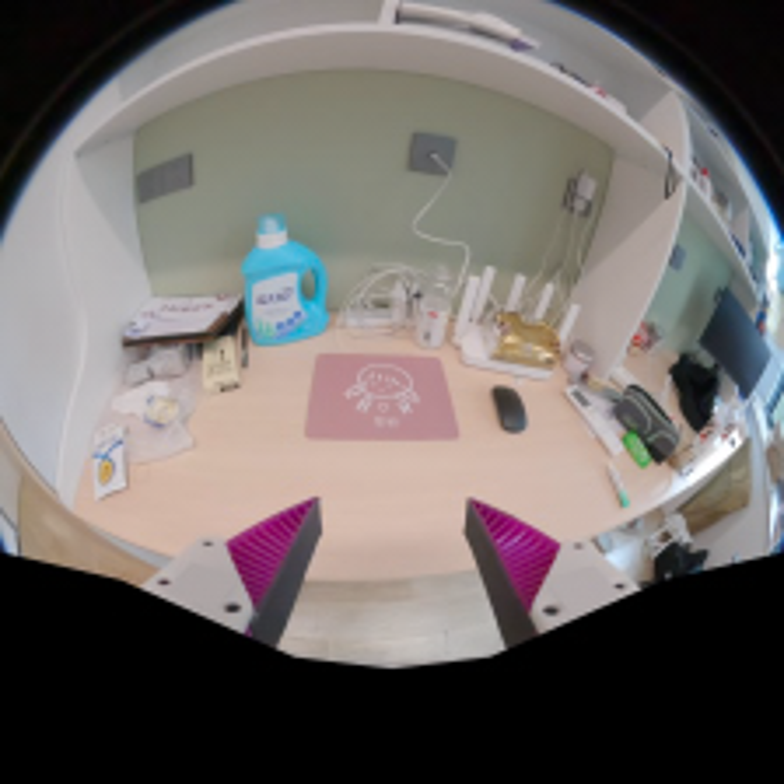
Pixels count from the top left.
(1) Estimate the distance from the camera to the small dark mouse. Answer in millimetres. Use a full sentence.
Solution: The camera sees the small dark mouse at a depth of 536 mm.
(2) Judging by the image, how wide do you think the square pink mouse mat is in millimetres? Use a full sentence.
Solution: The estimated width of the square pink mouse mat is 262 mm.
(3) Checking: how far is the blue detergent bottle from my camera right now in millimetres? Use a full sentence.
Solution: The distance from the camera to the blue detergent bottle is 539 mm.
(4) what is distance of the square pink mouse mat to the camera
Answer in millimetres. Use a full sentence.
Solution: The z-distance from the camera to the square pink mouse mat is 561 mm.
(5) How long would a straight line from the small dark mouse at (509, 407) to the wooden desk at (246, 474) be in millimetres? Reply in plain English.
Solution: Straight-line distance, the small dark mouse to the wooden desk: 464 mm.
